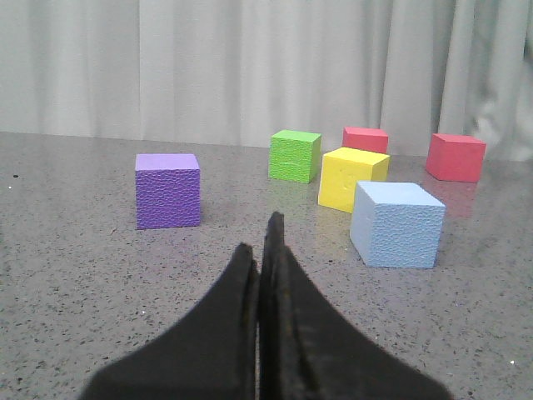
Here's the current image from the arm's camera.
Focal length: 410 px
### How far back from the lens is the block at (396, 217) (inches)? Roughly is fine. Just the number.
13

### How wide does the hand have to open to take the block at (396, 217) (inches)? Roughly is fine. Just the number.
3

